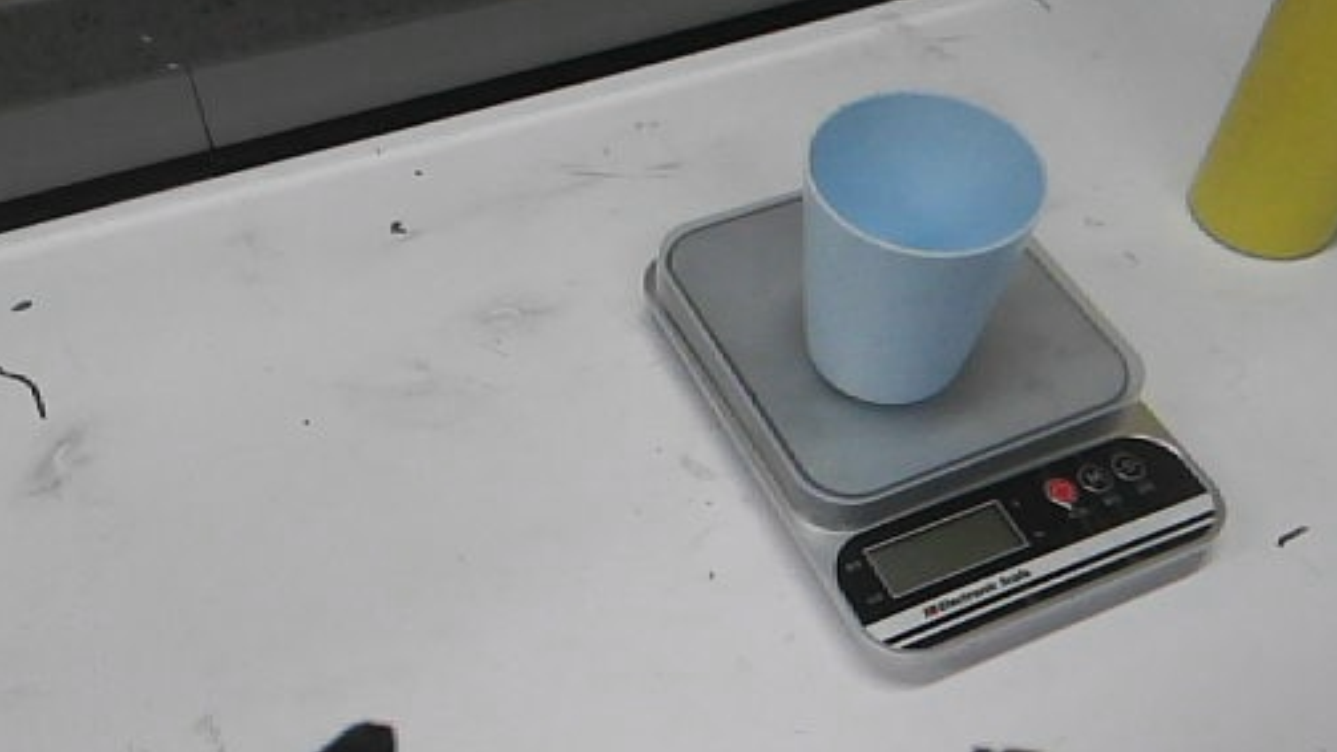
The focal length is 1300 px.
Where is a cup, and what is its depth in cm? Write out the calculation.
Location: (926, 187)
Edges: (923, 94), (923, 397)
Size in the image = 397 - 94 = 303 px
True size ≈ 9.9 cm
Distance from the camera = focal length * true size / size in the image = 1300 * 9.9 / 303 = 42.5 cm
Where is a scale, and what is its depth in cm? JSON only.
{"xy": [971, 519], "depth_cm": 44.8}
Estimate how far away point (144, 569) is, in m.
0.445
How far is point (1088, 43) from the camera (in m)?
0.655
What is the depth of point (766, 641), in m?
0.441
